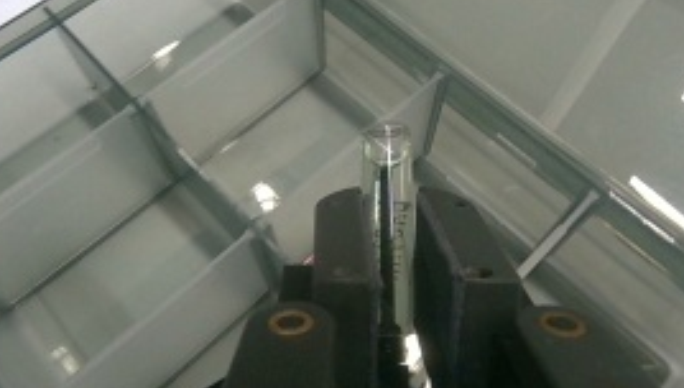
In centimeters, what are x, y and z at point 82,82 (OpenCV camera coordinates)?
(-8.6, -3.7, 18.4)

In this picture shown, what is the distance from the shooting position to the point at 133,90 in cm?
19.5

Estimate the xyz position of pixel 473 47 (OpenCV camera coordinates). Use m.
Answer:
(0.047, -0.052, 0.200)

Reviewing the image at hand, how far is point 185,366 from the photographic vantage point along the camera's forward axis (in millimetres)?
150

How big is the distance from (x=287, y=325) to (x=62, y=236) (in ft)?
0.355

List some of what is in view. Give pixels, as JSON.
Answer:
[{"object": "small clear tube", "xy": [386, 220]}]

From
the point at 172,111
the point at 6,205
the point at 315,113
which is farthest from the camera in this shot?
the point at 315,113

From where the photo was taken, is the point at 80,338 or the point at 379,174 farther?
the point at 80,338

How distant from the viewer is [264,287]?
153 mm

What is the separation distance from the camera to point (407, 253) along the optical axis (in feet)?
0.306

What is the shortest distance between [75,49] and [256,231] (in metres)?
0.083

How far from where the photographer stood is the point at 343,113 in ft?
0.620

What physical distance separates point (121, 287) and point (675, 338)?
0.521 ft

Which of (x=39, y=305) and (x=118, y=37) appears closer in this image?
(x=39, y=305)

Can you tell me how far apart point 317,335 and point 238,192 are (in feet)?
0.375

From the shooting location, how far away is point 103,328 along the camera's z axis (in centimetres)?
15.7

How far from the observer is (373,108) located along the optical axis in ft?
0.624

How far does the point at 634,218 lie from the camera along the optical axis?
127mm
